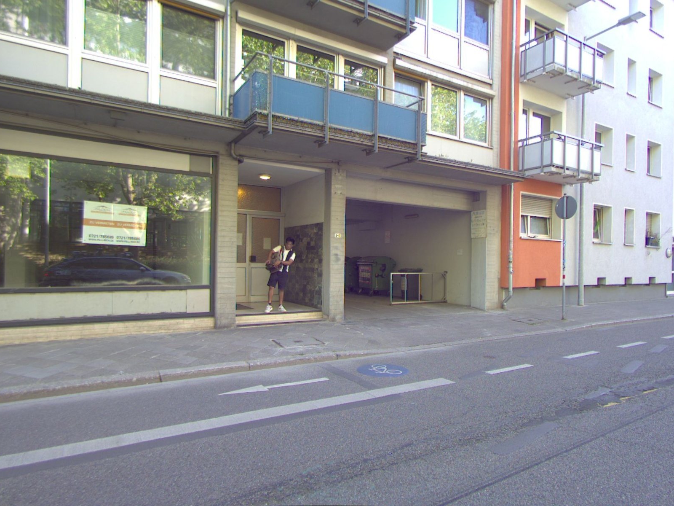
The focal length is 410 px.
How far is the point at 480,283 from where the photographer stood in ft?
40.2

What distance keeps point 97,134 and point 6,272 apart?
5.98 m

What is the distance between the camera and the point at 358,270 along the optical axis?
16.0 meters

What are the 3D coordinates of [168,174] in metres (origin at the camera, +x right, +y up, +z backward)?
(-3.33, 1.49, -8.15)

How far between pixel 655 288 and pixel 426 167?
1388 cm

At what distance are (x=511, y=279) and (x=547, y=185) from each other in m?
3.38

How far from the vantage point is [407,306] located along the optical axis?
37.5 ft

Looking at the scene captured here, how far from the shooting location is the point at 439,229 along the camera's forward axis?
13.9 metres

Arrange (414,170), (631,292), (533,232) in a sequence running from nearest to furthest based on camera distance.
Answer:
(414,170) → (533,232) → (631,292)

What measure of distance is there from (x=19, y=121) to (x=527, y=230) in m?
13.3

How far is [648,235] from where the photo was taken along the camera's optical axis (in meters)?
17.4

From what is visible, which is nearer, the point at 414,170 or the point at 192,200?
the point at 192,200

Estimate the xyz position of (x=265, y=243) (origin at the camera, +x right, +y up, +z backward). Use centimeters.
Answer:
(-195, 26, -1131)

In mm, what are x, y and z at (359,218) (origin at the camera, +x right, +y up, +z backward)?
(917, 1380, -17219)

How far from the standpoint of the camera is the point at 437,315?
1050 cm

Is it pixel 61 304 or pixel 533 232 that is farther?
pixel 533 232

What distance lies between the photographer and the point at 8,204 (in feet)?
34.5

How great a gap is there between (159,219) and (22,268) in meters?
4.48

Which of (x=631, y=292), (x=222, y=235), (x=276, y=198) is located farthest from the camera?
(x=631, y=292)

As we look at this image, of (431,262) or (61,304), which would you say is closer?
(61,304)

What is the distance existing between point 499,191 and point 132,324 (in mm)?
10343

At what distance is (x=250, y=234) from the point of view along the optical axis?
11.0 m

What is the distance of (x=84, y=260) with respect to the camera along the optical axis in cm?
1885
